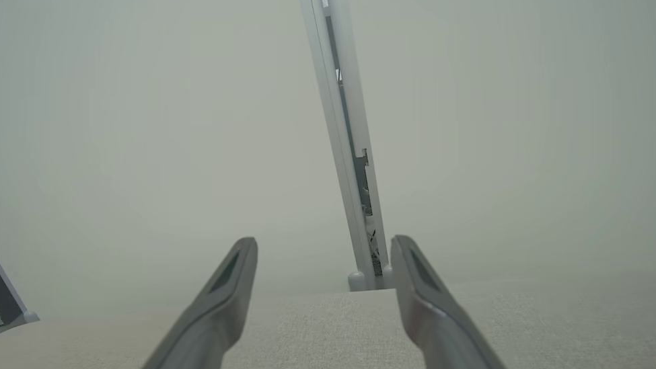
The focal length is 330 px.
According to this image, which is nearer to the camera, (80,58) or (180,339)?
(180,339)

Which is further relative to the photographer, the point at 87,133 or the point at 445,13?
the point at 87,133

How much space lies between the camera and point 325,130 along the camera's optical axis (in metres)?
0.661

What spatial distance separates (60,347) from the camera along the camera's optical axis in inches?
17.07

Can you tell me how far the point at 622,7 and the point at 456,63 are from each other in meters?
0.256

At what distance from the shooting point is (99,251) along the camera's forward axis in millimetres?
810

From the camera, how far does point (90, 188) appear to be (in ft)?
2.509

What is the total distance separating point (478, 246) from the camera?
677 mm

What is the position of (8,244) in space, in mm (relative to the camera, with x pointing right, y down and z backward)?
(-869, 160, -844)

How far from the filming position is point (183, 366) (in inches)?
2.40

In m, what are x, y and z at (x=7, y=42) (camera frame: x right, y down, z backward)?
(-0.682, -0.306, -0.694)

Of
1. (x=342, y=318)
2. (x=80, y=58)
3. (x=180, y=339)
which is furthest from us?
(x=80, y=58)

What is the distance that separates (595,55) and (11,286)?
1.475 metres

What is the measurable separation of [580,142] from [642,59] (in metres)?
0.152

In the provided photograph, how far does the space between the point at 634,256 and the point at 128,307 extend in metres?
1.167

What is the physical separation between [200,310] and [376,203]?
0.630 meters

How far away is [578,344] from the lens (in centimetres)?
27.5

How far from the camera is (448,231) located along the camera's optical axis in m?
0.680

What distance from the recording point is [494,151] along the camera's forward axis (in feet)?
2.046

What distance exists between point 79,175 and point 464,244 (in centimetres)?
87.8

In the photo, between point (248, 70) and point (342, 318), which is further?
point (248, 70)

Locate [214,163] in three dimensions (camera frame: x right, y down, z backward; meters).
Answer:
(-0.242, -0.043, -0.708)

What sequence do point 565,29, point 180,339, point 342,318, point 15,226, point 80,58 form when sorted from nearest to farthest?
point 180,339
point 342,318
point 565,29
point 80,58
point 15,226
